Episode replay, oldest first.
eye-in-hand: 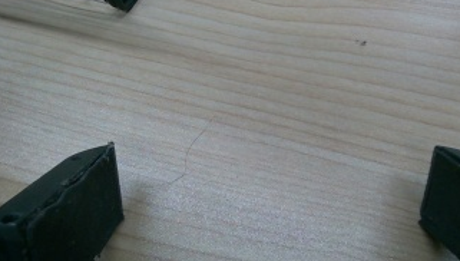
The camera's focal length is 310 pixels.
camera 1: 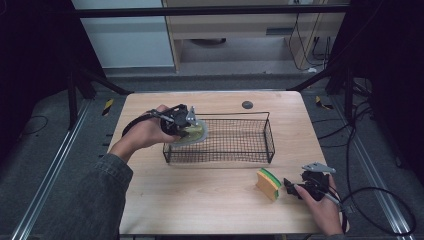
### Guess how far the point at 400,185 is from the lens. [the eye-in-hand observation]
10cm.

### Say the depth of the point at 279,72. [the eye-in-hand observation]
12cm.

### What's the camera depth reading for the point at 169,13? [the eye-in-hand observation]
14cm.

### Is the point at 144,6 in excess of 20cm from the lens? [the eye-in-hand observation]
No.

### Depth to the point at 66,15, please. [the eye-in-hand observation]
14cm.

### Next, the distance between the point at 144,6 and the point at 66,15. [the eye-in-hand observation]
3cm.

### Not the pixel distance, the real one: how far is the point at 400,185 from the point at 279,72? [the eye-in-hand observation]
6cm.

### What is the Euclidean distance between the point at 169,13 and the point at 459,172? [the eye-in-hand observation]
12cm.

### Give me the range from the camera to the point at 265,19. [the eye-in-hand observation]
13cm.

